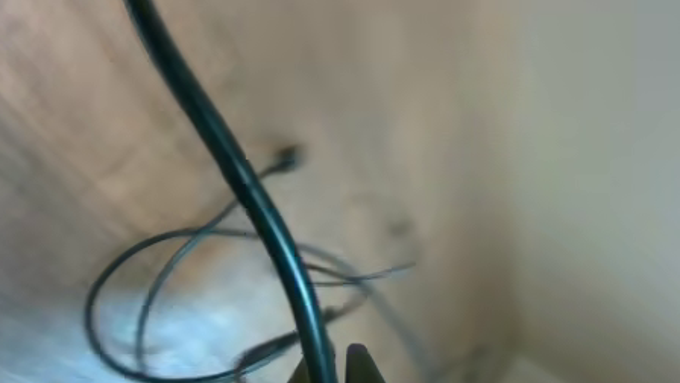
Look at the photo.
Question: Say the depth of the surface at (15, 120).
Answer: 20.7 cm or so.

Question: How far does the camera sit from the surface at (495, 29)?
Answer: Roughly 49.5 cm from the viewpoint.

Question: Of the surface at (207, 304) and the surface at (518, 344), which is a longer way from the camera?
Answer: The surface at (518, 344) is more distant.

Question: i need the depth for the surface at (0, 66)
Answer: The surface at (0, 66) sits about 19.6 cm away.

